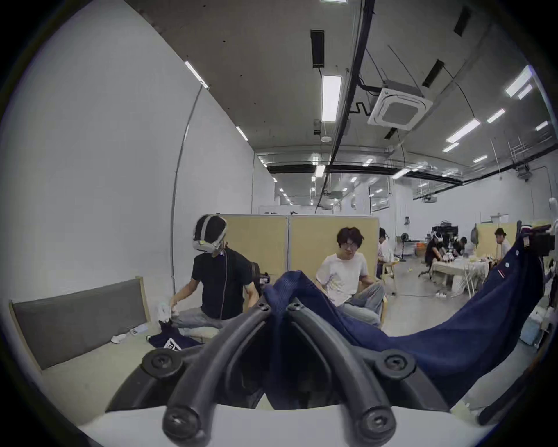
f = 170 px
What's the depth to the surface at (334, 265)? -> 1.45 m
How far is the surface at (418, 205) from where the picture was taken? -> 6.07 m
distance from camera to the surface at (145, 252)? -> 1.06 m
